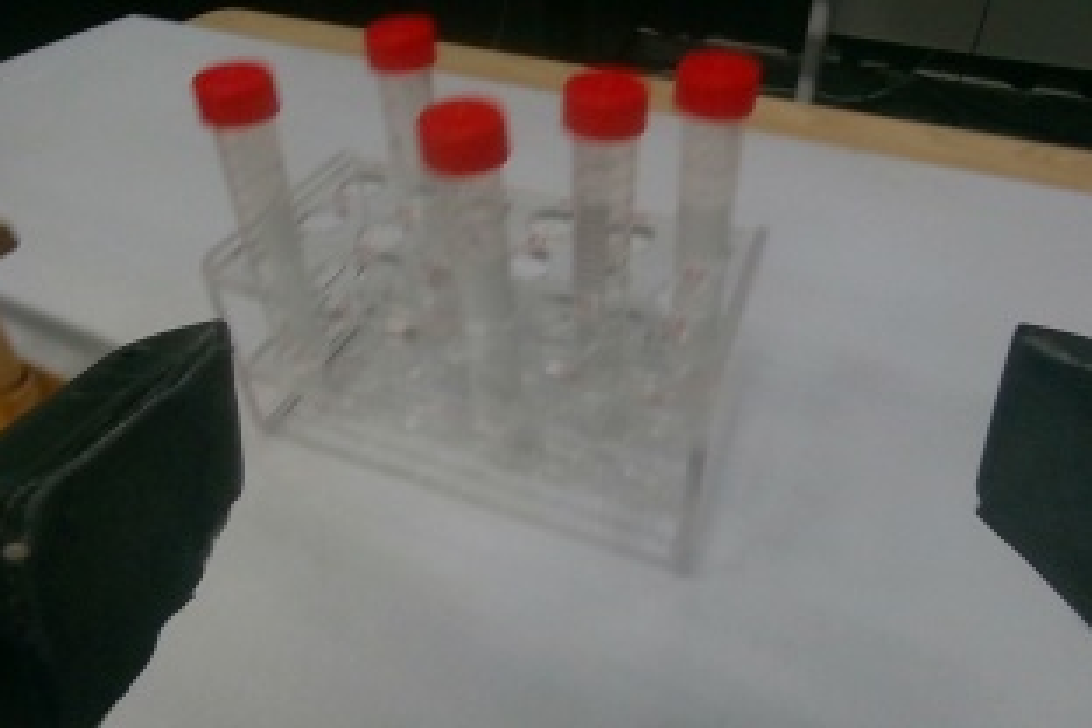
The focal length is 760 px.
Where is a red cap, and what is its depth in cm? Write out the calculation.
Pixel: (719, 71)
Opposite edges: (677, 84), (757, 84)
Size in the image = 757 − 677 = 80 px
True size ≈ 1.9 cm
Distance = focal length × true size / size in the image = 760 × 1.9 / 80 = 18.1 cm
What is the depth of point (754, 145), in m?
0.431
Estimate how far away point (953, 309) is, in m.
0.310
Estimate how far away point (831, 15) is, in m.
1.590
